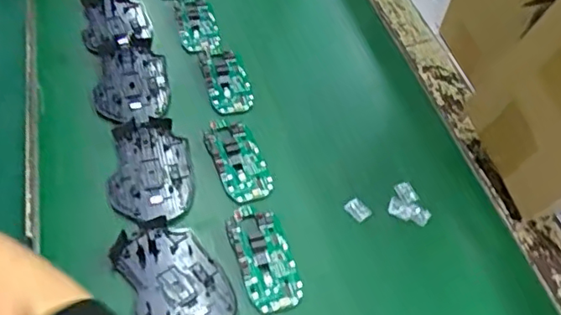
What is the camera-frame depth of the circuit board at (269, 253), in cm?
47.1
